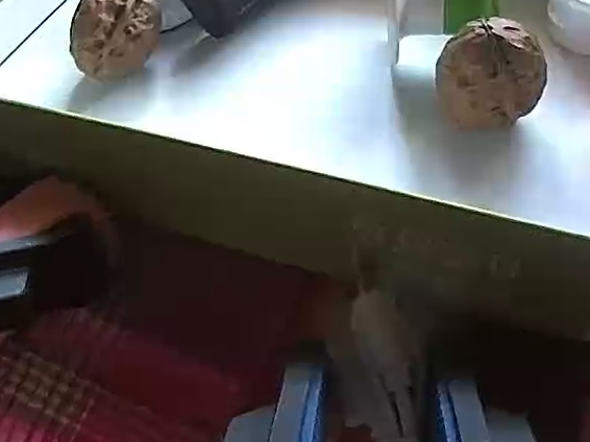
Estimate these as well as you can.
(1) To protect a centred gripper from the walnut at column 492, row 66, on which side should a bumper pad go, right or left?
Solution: right
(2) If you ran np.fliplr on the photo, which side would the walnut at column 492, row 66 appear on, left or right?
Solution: left
